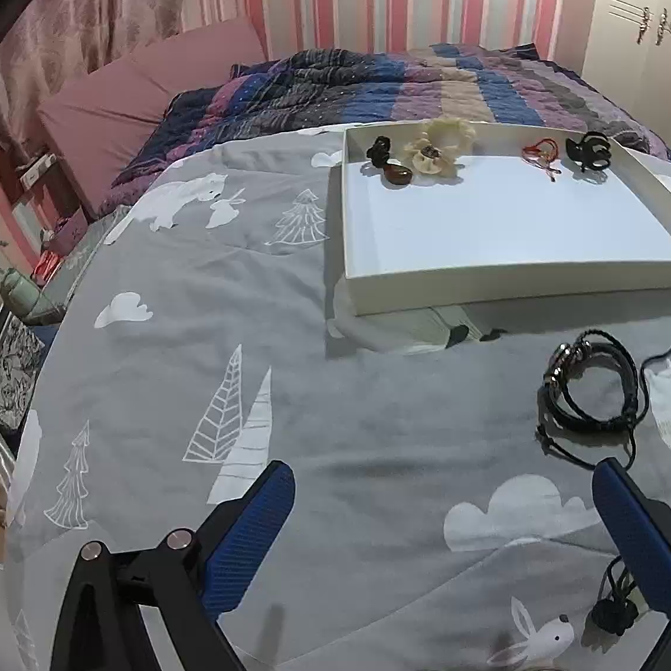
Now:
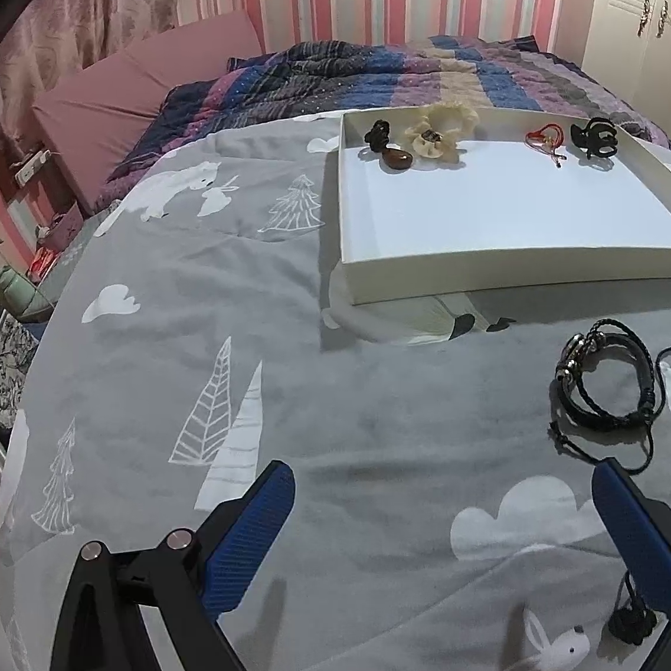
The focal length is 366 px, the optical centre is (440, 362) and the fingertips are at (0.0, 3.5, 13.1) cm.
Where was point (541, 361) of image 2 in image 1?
[530, 369]
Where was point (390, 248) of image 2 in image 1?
[391, 263]
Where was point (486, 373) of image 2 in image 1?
[479, 380]
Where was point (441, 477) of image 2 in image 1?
[436, 475]
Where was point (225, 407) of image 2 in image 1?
[237, 410]
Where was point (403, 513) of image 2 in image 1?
[401, 508]
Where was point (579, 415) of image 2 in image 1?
[565, 419]
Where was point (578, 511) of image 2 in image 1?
[563, 508]
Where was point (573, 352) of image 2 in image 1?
[559, 360]
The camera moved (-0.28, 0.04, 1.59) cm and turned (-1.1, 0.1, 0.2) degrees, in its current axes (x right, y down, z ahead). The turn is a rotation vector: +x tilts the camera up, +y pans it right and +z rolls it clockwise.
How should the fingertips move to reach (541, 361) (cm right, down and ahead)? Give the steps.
Same point in image 1: (530, 369)
Lens distortion: small
With the camera's turn undone = (530, 369) rotated by (1.1, -0.1, -0.2) degrees = (529, 362)
Disparity in x = 529 − 541 = -12 px
Pixels from centre = 529 − 440 = 89 px
Depth = (focal length × move right − pixels from centre × move ahead) / disparity = (366 × (-0.28) − 89 × 1.59) / (-12) = (-102.48 − 141.51) / (-12) = -243.99 / (-12) = 20.3 cm
Right of the camera = (x − centre x) × depth / focal length = (541 − 440) × 20.3 / 366 = 5.6 cm
Down from the camera = (y − centre y) × depth / focal length = (361 − 362) × 20.3 / 366 = -0.1 cm
Offset = (right, down, depth) − fingertips = (5.6, -0.1, 20.3) − (0.0, 3.5, 13.1) = (5.6, -3.6, 7.2) cm
Between the fingers? no
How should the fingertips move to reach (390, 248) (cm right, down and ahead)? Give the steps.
Same point in image 1: (391, 263)
Lens distortion: small
With the camera's turn undone = (391, 263) rotated by (1.1, -0.1, -0.2) degrees = (390, 256)
Disparity in y = 256 − 248 = 8 px, too small to triangulate
Estimated depth ≈ 23.3 cm
Right of the camera ≈ -3.3 cm
Down from the camera ≈ -7.6 cm
Offset = (right, down, depth) − fingertips = (-3.3, -7.6, 23.3) − (0.0, 3.5, 13.1) = (-3.3, -11.1, 10.2) cm
Between the fingers? no
